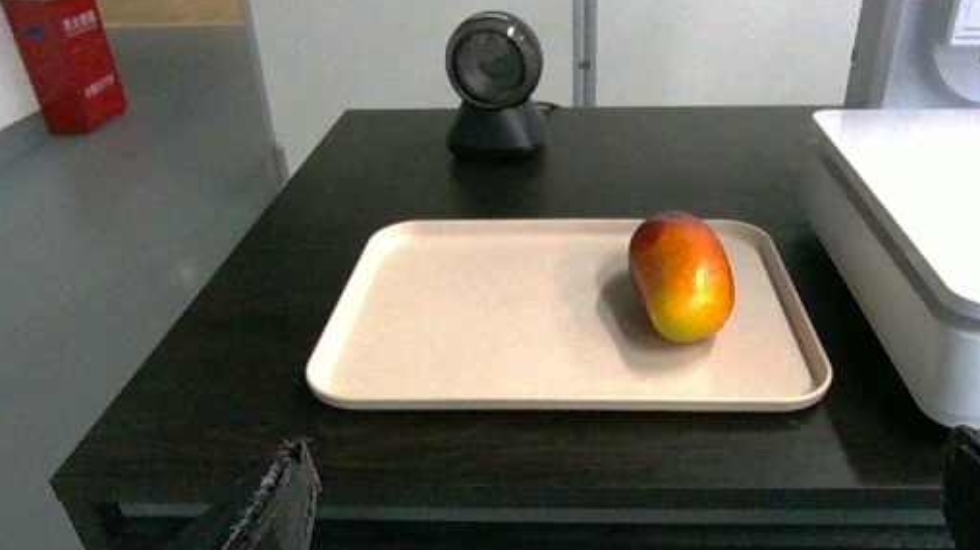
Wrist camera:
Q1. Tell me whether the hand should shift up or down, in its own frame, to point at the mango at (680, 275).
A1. down

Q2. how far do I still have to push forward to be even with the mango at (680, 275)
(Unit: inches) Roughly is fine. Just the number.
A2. 13

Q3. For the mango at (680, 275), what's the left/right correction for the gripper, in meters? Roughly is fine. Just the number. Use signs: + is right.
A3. +0.07

